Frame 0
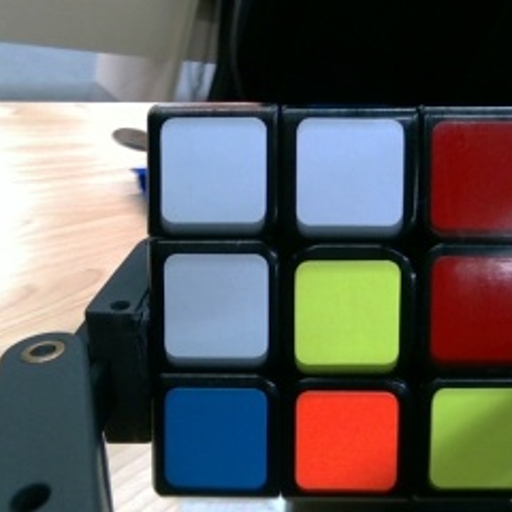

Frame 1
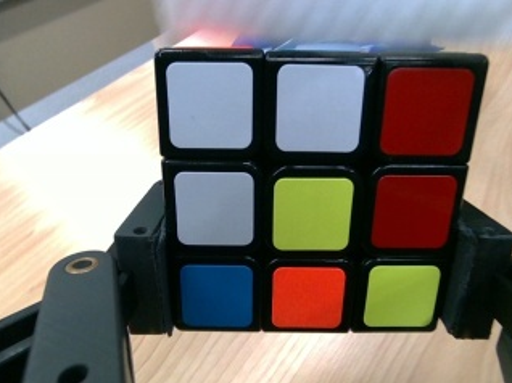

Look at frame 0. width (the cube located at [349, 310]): 0.6 inches
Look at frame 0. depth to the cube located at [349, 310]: 2.8 inches
